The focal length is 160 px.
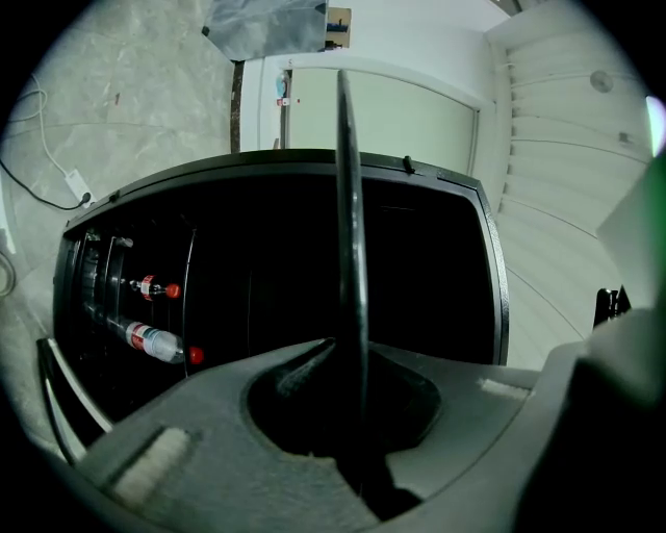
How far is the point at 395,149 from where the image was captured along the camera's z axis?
4.299 feet

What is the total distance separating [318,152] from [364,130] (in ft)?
5.36

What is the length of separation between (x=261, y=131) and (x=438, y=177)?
1.52m

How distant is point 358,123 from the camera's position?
3.885ft

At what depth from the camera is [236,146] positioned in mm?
1043

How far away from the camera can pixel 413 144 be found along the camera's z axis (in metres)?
1.28

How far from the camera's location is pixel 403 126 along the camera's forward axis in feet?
3.90

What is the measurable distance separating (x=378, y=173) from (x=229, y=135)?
162.7 centimetres

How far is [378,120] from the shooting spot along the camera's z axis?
1.17 metres

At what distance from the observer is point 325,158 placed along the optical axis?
0.13 metres

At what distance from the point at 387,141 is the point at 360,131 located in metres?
0.28

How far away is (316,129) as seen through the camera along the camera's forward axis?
3.960ft

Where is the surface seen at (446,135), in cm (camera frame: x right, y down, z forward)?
(123.2, -140.8, 120.5)

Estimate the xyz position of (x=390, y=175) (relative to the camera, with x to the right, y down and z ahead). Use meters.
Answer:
(0.053, -0.084, 0.132)

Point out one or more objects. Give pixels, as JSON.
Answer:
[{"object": "shelf", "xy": [286, 250]}]
